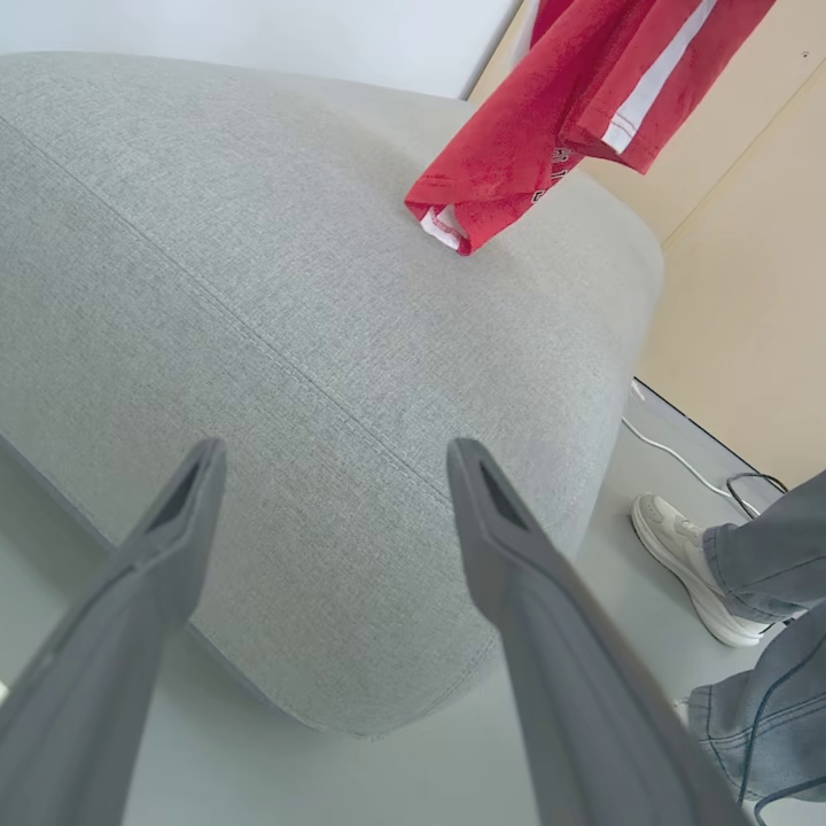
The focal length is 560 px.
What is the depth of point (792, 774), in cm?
48.7
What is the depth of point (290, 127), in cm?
45.2
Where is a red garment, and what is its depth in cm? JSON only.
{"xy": [516, 150], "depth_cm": 37.6}
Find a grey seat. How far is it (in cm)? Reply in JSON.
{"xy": [241, 343], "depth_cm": 31.8}
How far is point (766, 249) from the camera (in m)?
1.220
